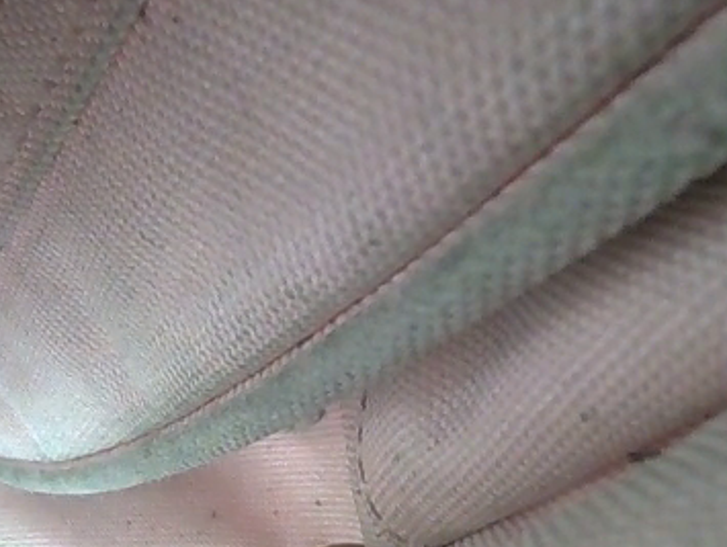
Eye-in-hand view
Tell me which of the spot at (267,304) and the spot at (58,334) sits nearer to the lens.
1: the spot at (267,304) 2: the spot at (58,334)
1
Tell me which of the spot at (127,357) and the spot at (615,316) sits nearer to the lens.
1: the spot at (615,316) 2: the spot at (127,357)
1
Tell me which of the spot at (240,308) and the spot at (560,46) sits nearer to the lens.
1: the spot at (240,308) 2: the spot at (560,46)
2
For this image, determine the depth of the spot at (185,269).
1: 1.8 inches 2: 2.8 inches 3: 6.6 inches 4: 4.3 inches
2
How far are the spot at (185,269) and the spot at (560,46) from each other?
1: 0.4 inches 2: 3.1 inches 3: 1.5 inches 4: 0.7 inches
3
